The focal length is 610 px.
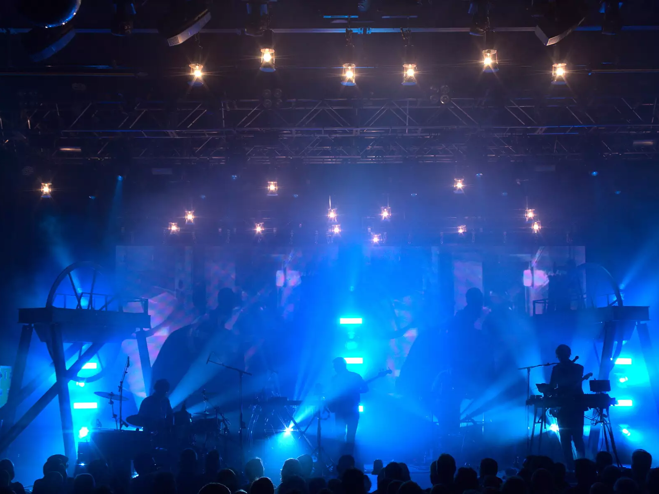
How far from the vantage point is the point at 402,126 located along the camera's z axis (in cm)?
1389

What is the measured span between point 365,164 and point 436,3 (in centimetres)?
812

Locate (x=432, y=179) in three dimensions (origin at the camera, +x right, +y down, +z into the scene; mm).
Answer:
(2984, -1954, 17767)

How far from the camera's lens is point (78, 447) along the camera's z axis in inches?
391

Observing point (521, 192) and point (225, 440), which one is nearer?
point (225, 440)

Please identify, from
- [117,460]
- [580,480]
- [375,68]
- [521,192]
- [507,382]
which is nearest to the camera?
[580,480]

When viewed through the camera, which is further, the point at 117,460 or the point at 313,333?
the point at 313,333

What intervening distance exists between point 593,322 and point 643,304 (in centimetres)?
392

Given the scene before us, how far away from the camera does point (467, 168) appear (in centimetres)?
1688

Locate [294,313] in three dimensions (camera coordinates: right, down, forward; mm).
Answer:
(-1046, 1982, 18250)

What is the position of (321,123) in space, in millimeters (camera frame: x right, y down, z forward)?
(-197, -2940, 14625)

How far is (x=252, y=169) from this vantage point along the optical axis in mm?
16827

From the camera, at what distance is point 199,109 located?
14.2m

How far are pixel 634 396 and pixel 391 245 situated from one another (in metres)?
7.73

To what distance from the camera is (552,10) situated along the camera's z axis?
702cm

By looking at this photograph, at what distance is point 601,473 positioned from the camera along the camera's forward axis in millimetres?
5852

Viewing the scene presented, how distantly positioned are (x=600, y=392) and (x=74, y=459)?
9086mm

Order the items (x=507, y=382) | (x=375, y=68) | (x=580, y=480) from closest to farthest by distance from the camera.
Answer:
(x=580, y=480), (x=375, y=68), (x=507, y=382)

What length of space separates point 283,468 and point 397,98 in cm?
894

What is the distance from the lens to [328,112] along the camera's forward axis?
46.0 feet

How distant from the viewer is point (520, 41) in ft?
36.5

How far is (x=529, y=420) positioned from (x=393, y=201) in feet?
24.1

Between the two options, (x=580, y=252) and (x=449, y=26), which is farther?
(x=580, y=252)
